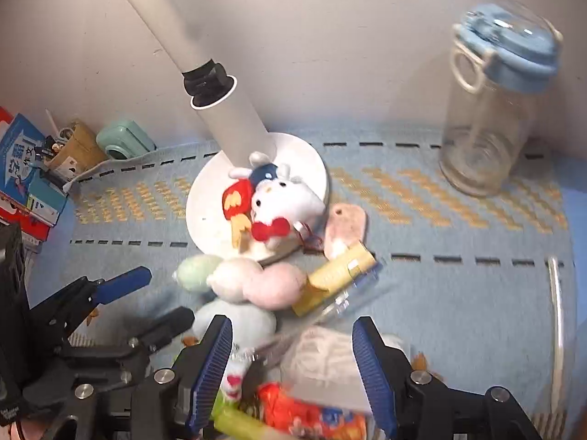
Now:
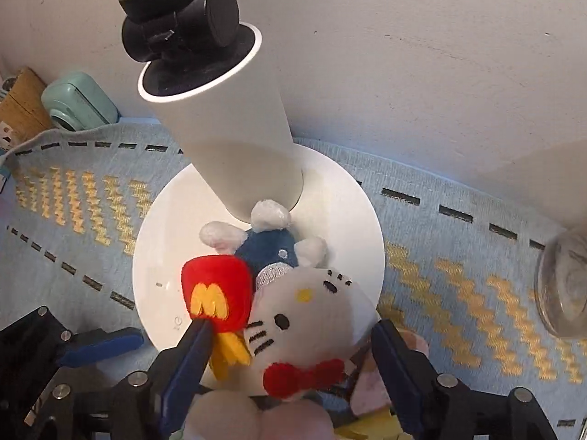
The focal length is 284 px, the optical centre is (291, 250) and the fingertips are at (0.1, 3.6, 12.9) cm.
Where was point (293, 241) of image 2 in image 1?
[273, 169]
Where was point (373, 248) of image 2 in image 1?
[320, 171]
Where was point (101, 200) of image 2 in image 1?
[155, 196]
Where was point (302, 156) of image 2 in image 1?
[273, 136]
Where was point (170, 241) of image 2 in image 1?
[208, 196]
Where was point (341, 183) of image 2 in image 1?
[296, 144]
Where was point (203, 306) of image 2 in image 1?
[230, 203]
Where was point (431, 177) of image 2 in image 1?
[351, 130]
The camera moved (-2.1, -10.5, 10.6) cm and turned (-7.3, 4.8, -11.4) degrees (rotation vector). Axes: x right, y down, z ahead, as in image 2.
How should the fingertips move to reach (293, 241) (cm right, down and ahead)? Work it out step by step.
Match in image 1: (273, 169)
Lens distortion: small
Without the rotation = (273, 169) rotated by (7.3, -4.8, 11.4) degrees = (269, 123)
Shift in y = 123 - 241 = -118 px
Pixels from centre = 123 - 250 = -127 px
Depth = (focal length × move down - pixels from centre × move ahead) / shift = (284 × (-10.5) - (-127) × 10.6) / (-118) = (-2982 - (-1346.2)) / (-118) = -1635.8 / (-118) = 13.9 cm
Right of the camera = (x - centre x) × depth / focal length = (293 - 291) × 13.9 / 284 = 0.1 cm
Down from the camera = (y - centre y) × depth / focal length = (241 - 250) × 13.9 / 284 = -0.4 cm
From the fingertips = (right, down, depth) - fingertips = (0.1, -0.4, 13.9) - (0.1, 3.6, 12.9) = (0.0, -4.0, 1.0) cm
Between the fingers? no
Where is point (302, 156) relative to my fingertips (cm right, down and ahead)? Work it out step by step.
Match in image 1: (273, 136)
Lens distortion: too large to triangulate
Depth by eye ≈ 15.9 cm
Right of the camera ≈ 0.6 cm
Down from the camera ≈ -5.5 cm
From the fingertips = (right, down, depth) - fingertips = (0.6, -5.5, 15.9) - (0.1, 3.6, 12.9) = (0.5, -9.1, 3.0) cm
Between the fingers? no
